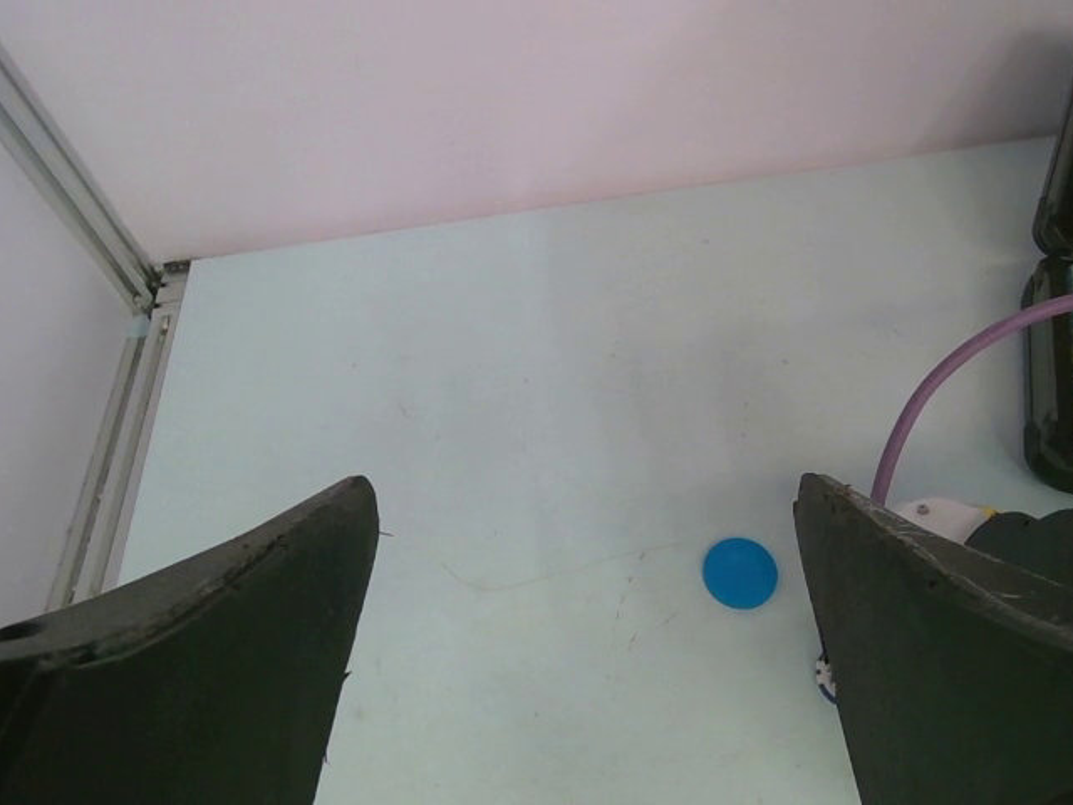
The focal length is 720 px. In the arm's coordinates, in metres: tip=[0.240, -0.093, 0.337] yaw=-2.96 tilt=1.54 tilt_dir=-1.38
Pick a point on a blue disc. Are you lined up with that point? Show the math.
Blue disc: pixel (738, 566)
Where the gripper would land if lowered straight down: (616, 792)
Gap right in the image ~ 0.086 m
Gap up in the image ~ 0.138 m
Image right, in the arm's axes = (cos(yaw), sin(yaw)) = (cos(-2.96), sin(-2.96)) = (-0.984, -0.181)
Image up, in the arm's axes = (-sin(yaw), cos(yaw)) = (0.181, -0.984)
Move = gap right * image right + gap up * image up = 0.086 * (-0.984, -0.181) + 0.138 * (0.181, -0.984) = (-0.060, -0.151) m
Goal = tip + move = (0.240, -0.093) + (-0.060, -0.151) = (0.180, -0.244) m
Distance to move = sqrt((-0.060)**2 + (-0.151)**2) = 0.162 m
Lined up (within 0.02 m)? 0.162 >= 0.02, so no
